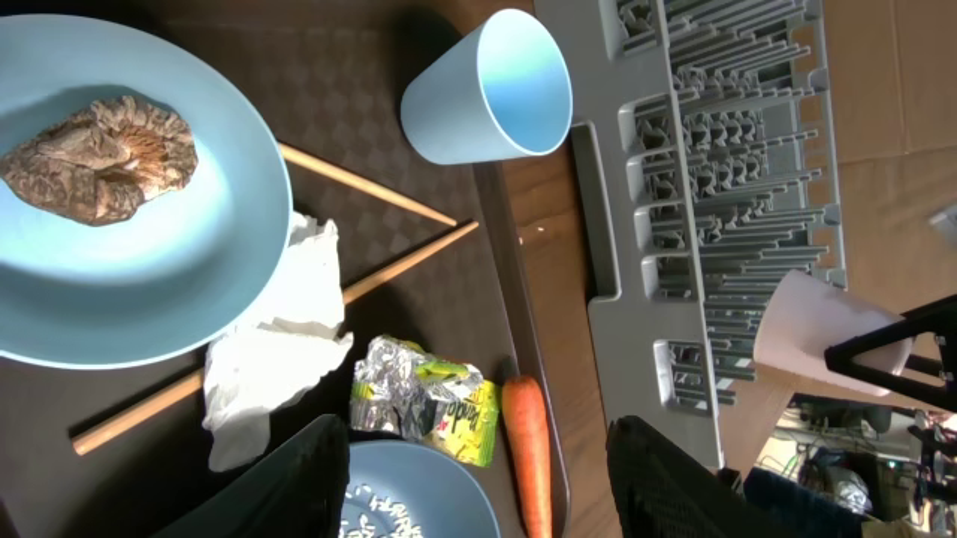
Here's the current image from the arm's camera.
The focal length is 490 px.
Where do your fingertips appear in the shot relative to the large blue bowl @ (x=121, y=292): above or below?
below
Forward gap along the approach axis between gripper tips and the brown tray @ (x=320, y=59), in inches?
8.8 inches
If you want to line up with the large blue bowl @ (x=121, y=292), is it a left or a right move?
left
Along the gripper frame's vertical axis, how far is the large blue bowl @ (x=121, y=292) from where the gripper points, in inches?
down by 0.9 inches
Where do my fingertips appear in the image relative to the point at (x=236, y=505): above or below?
above
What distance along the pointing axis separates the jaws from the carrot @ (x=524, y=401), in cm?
19.2 centimeters
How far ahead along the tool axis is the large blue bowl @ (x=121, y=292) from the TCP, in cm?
10.3 centimeters
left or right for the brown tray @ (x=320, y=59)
left
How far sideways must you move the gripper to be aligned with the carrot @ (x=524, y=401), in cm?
right by 2.9 centimeters
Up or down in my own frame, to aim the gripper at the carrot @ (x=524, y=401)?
down
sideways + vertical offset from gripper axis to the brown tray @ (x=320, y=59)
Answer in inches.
left by 3.5 inches; up by 2.3 inches
